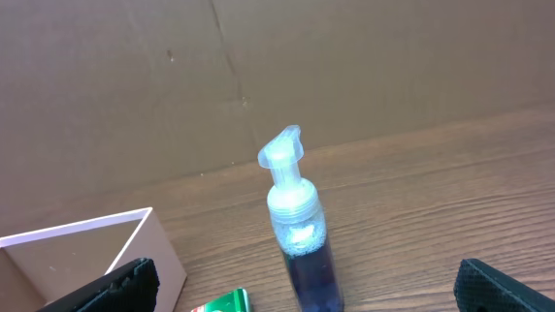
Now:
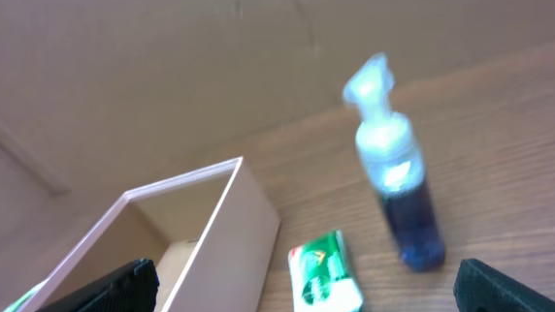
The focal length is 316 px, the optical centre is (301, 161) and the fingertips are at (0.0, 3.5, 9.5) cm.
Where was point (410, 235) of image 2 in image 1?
[312, 295]
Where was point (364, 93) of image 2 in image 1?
[277, 160]
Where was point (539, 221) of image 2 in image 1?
[421, 282]
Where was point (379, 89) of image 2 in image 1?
[291, 158]
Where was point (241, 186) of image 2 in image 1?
[145, 238]
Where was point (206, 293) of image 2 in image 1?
out of view
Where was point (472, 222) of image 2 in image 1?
[368, 282]
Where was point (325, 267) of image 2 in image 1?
out of view
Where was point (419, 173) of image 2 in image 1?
[321, 237]
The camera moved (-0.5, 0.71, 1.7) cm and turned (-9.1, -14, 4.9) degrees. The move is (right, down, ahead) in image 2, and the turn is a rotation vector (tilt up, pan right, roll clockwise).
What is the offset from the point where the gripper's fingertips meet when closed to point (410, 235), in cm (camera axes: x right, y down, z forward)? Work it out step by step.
In image 1: (312, 295)
Lens distortion: small, but there's too little parallax to triangulate reliably
Estimated depth ≈ 24.5 cm
Right of the camera = (x − centre x) × depth ÷ focal length = (410 − 301) × 24.5 ÷ 316 = 8.5 cm
Down from the camera = (y − centre y) × depth ÷ focal length = (235 − 161) × 24.5 ÷ 316 = 5.7 cm
Offset = (right, down, depth) − fingertips = (8.5, 5.7, 24.5) − (0.0, 3.5, 9.5) = (8.5, 2.2, 15.0) cm
Between the fingers? no
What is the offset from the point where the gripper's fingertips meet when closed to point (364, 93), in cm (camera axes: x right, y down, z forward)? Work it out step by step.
In image 1: (277, 160)
Lens distortion: small
Corrected for the turn = (277, 160) rotated by (9.1, 14, -4.9) degrees = (353, 108)
Disparity in y = 108 − 93 = 15 px
Pixels from centre = 108 − 161 = -53 px
Depth = (focal length × move down − pixels from centre × move ahead) ÷ disparity = (316 × 0.71 − (-53) × 1.7) ÷ 15 = (224.36 − (-90.1)) ÷ 15 = 314.46 ÷ 15 = 21.0 cm
Right of the camera = (x − centre x) × depth ÷ focal length = (364 − 301) × 21.0 ÷ 316 = 4.2 cm
Down from the camera = (y − centre y) × depth ÷ focal length = (93 − 161) × 21.0 ÷ 316 = -4.5 cm
Offset = (right, down, depth) − fingertips = (4.2, -4.5, 21.0) − (0.0, 3.5, 9.5) = (4.2, -8.0, 11.5) cm
Between the fingers? no
